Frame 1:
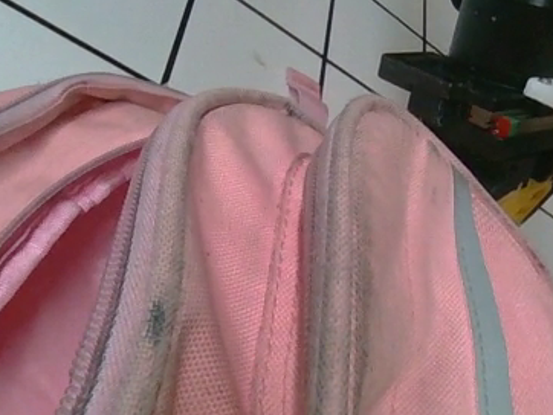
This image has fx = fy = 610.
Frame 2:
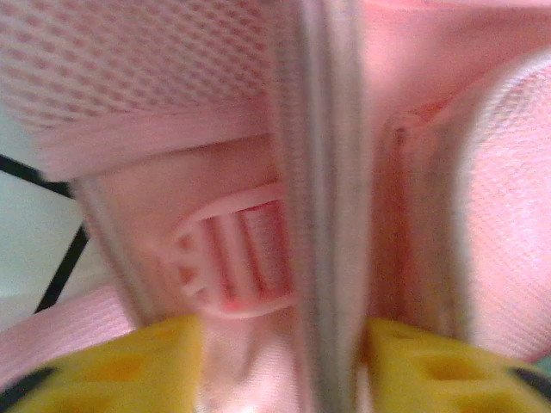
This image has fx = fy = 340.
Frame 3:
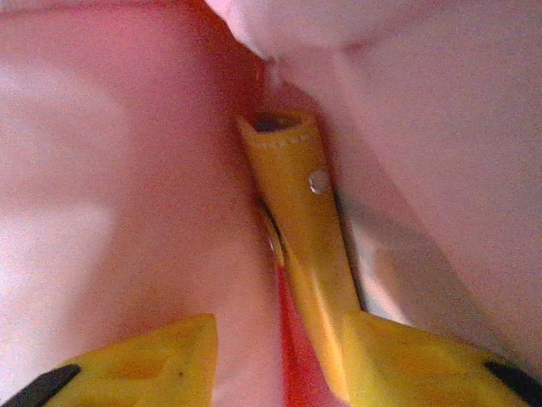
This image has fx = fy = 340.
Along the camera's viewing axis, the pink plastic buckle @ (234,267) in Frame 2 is 89 millimeters out.
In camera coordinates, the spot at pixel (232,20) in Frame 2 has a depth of 79 millimeters.
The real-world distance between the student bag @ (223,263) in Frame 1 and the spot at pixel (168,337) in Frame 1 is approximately 22 millimeters.
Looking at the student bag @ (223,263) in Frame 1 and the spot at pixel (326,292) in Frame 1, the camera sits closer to the spot at pixel (326,292) in Frame 1.
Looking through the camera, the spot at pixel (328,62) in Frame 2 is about 72 millimeters away.
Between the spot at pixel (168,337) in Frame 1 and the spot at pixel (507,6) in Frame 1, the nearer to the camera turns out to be the spot at pixel (168,337) in Frame 1.
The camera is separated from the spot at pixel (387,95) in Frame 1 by 453 millimeters.
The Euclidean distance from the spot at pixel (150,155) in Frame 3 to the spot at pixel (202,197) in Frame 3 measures 19 millimeters.
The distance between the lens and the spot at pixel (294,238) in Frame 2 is 80 millimeters.
